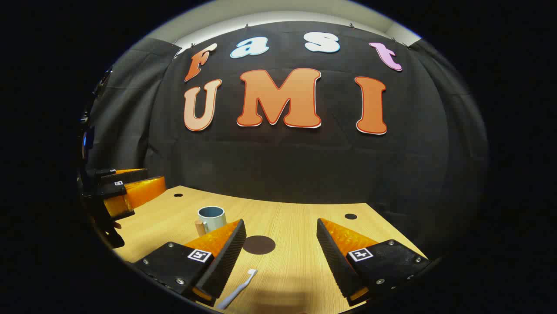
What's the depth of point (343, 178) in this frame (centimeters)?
53.8
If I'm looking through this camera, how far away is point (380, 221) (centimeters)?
36.5
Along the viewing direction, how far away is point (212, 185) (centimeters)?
69.1
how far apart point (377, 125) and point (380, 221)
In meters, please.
0.426
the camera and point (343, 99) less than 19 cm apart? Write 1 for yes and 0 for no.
0
